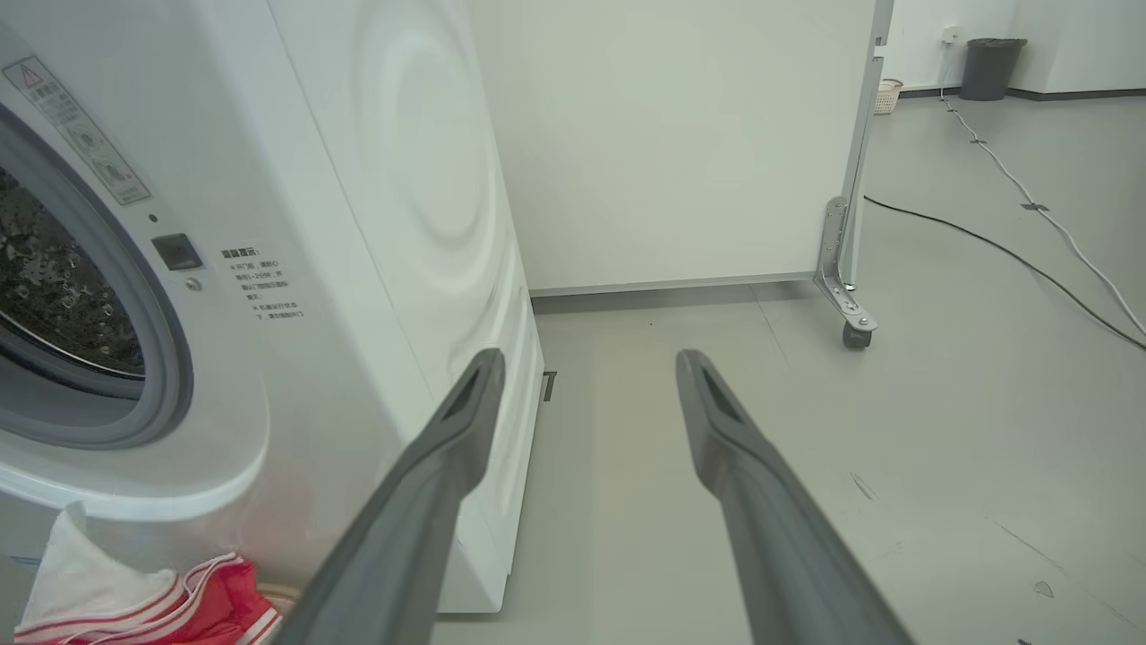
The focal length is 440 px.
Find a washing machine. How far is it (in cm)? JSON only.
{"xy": [264, 279], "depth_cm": 24.2}
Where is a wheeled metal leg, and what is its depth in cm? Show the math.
Pixel: (857, 321)
Endpoints: (825, 217), (856, 348)
Size in pixels = √((856 − 825)² + (348 − 217)²) = 135 px
Real size ≈ 26.1 cm
Depth = focal length × real size ÷ size in pixels = 440 × 26.1 ÷ 135 = 85.1 cm
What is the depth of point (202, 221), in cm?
22.3
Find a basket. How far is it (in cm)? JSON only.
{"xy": [893, 92], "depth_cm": 231.8}
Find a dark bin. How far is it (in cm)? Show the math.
Pixel: (992, 52)
Endpoints: (965, 65), (1012, 72)
Size in pixels = √((1012 − 965)² + (72 − 65)²) = 48 px
Real size ≈ 26.0 cm
Depth = focal length × real size ÷ size in pixels = 440 × 26.0 ÷ 48 = 238.3 cm
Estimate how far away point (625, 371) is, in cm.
86.4
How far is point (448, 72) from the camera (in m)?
0.46
